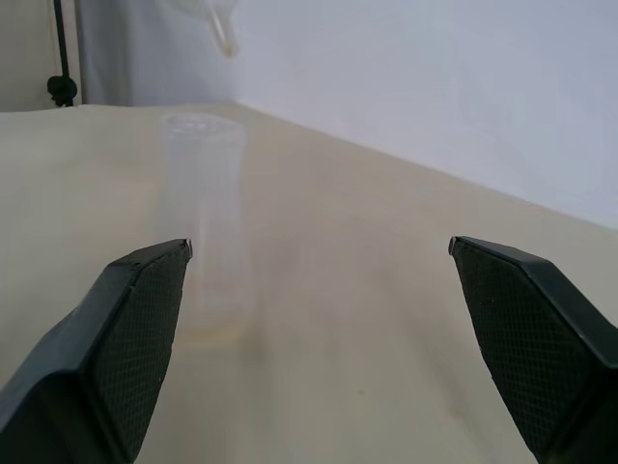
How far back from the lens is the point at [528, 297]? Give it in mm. 68mm.
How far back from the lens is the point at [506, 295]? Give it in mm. 75mm.
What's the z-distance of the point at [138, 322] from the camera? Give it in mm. 69mm.
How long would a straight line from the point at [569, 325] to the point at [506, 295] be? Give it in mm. 15mm.
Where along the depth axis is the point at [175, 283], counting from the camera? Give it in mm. 90mm.
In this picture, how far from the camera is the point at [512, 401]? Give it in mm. 74mm.
